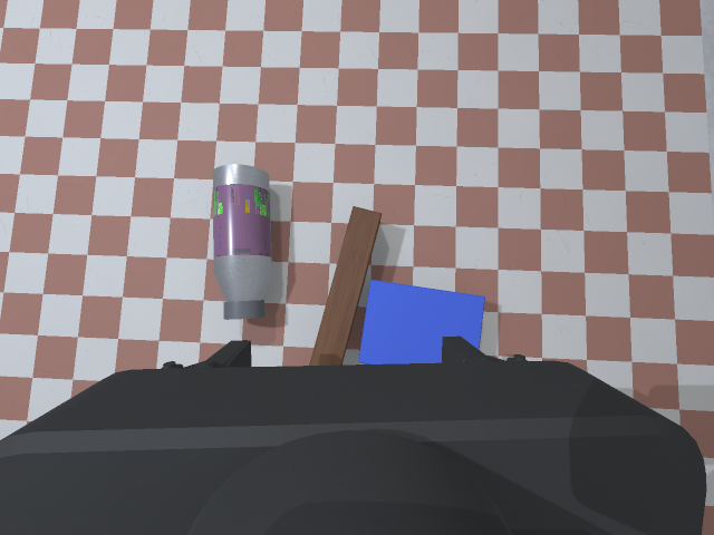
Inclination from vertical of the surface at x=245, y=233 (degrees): 63 deg
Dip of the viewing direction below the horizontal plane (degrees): 85 deg
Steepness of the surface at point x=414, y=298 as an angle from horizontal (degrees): 0 deg
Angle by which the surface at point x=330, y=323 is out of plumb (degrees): 90 deg
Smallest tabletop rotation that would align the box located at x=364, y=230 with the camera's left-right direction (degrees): 75 deg
